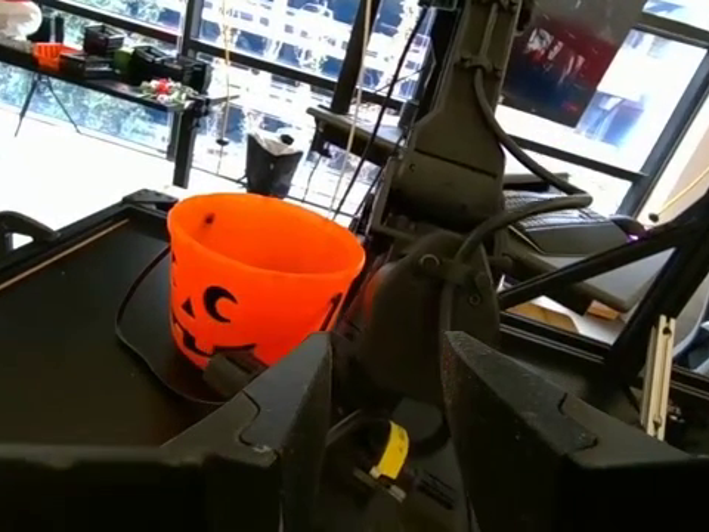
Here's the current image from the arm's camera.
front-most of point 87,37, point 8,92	Point 87,37
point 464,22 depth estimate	13.3 inches
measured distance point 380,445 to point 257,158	122.6 inches
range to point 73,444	13.1 inches
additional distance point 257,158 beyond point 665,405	101.9 inches
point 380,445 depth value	9.3 inches
